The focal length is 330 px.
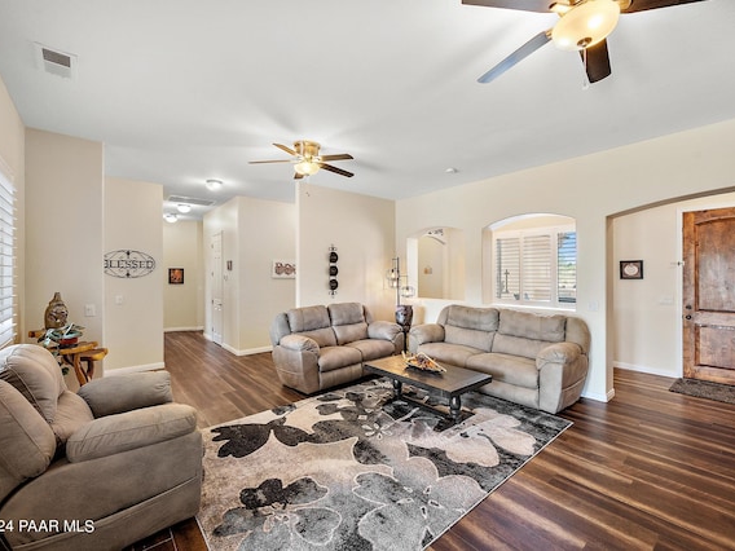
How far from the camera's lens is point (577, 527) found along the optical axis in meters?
1.92

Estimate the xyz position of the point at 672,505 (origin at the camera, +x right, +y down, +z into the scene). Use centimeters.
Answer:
(198, 149, 207)

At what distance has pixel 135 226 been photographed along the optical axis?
5.40 meters

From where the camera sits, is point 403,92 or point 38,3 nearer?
point 38,3

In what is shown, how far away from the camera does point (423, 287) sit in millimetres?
8548

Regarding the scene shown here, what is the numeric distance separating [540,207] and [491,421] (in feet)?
9.24

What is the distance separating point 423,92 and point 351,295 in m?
3.90

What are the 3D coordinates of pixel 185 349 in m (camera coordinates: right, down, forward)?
(-3.62, 1.49, 6.79)

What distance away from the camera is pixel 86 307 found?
366 centimetres

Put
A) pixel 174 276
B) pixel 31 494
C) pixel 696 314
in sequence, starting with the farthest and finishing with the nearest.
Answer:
pixel 174 276
pixel 696 314
pixel 31 494

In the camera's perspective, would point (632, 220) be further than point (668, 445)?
Yes

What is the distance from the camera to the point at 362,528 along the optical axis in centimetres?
194

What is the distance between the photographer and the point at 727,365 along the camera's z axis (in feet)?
13.7

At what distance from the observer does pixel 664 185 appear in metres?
3.35

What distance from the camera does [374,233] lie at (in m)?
6.33

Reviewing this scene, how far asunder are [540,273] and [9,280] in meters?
7.51

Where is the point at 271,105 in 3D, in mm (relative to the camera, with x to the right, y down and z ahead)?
(-819, -1457, 2880)

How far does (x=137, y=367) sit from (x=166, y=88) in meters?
4.46

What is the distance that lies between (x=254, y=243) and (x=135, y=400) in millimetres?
4226

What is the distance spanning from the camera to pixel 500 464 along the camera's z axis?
8.38 ft

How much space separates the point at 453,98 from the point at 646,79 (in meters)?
1.40

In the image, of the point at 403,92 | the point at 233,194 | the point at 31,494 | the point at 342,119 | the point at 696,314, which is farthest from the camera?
the point at 233,194

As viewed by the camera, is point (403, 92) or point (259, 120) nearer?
point (403, 92)
